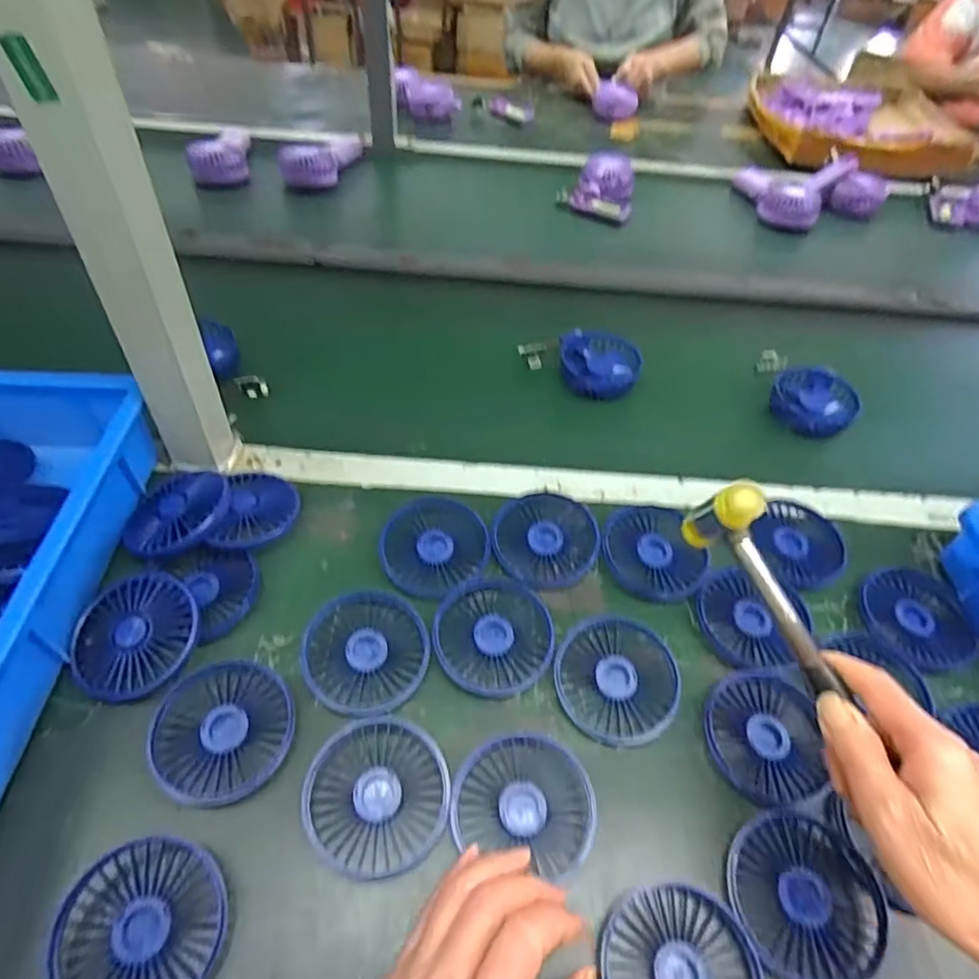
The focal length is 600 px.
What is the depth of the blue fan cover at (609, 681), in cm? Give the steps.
Opposite edges: (616, 616), (616, 747)
True size ≈ 9.5 cm
Size in pixels = 747 − 616 = 131 px
Distance from the camera = focal length × true size ÷ size in pixels = 600 × 9.5 ÷ 131 = 43.5 cm
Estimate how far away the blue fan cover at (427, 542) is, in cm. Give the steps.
Opposite edges: (378, 547), (490, 547)
True size ≈ 9.3 cm
Size in pixels = 490 − 378 = 112 px
Distance from the camera = focal length × true size ÷ size in pixels = 600 × 9.3 ÷ 112 = 49.8 cm
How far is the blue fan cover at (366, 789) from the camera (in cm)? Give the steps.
Opposite edges: (376, 717), (375, 881)
True size ≈ 10.2 cm
Size in pixels = √((376 − 375)² + (881 − 717)²) = 164 px
Distance from the camera = focal length × true size ÷ size in pixels = 600 × 10.2 ÷ 164 = 37.3 cm
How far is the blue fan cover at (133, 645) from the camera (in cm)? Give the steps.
Opposite edges: (138, 573), (137, 701)
True size ≈ 9.1 cm
Size in pixels = √((138 − 137)² + (701 − 573)²) = 128 px
Distance from the camera = focal length × true size ÷ size in pixels = 600 × 9.1 ÷ 128 = 42.7 cm
